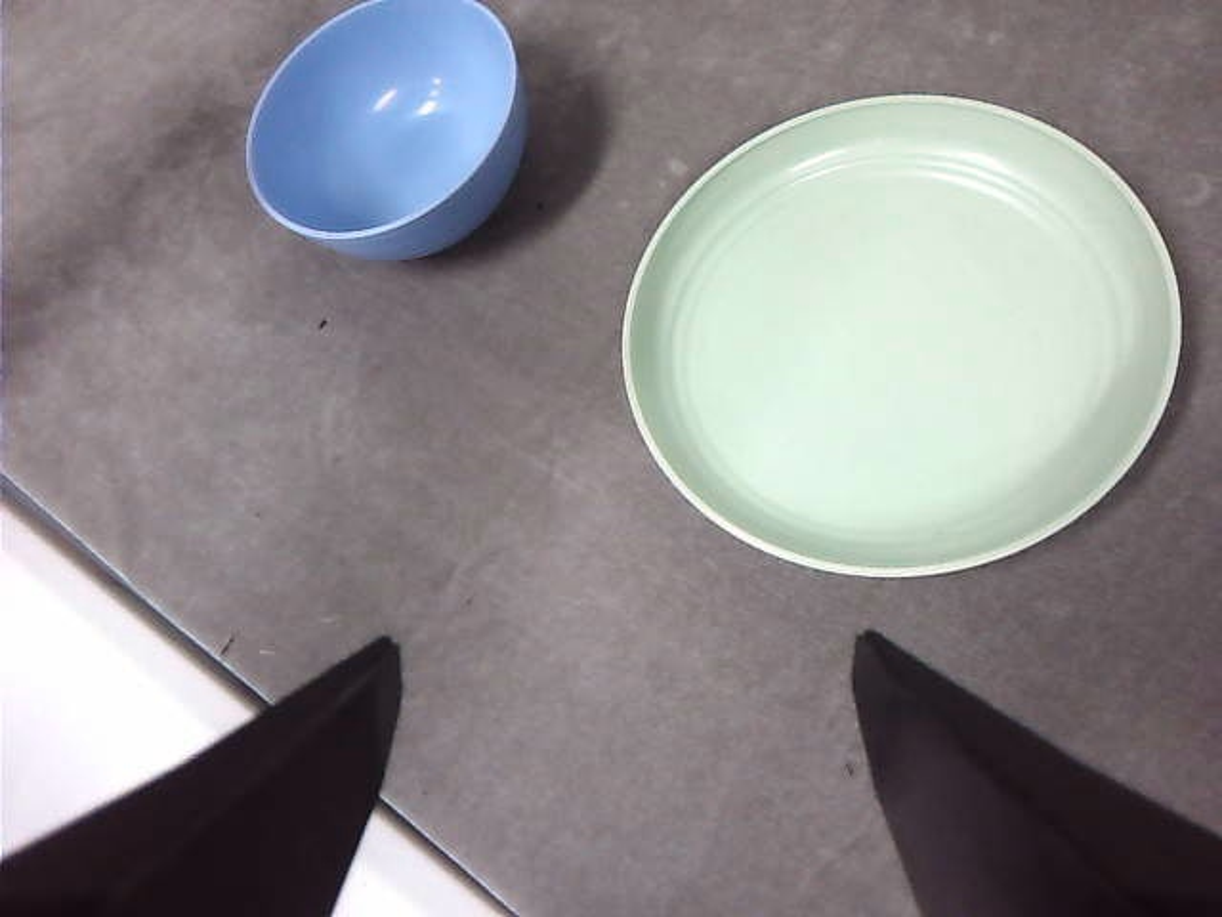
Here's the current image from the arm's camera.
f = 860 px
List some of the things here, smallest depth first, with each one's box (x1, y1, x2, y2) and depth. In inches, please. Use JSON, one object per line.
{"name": "light green plate", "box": [624, 96, 1180, 577], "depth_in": 13.7}
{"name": "blue bowl", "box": [246, 0, 527, 260], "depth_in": 17.3}

